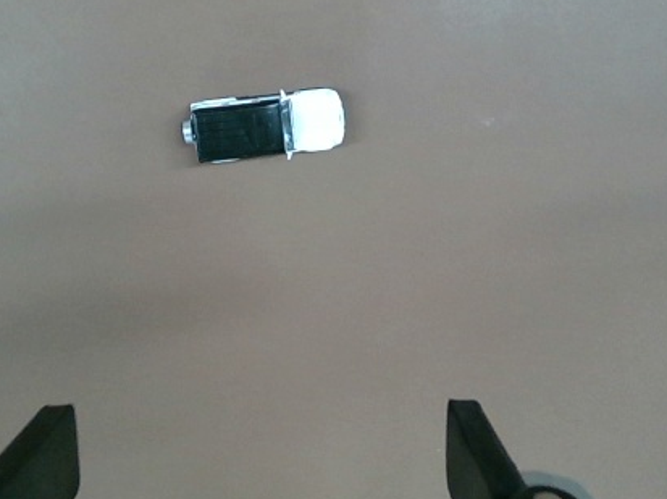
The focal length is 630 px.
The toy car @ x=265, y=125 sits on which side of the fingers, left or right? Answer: To center on the toy car @ x=265, y=125, the arm must translate left.
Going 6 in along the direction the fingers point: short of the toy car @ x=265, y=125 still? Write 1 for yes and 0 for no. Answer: 1
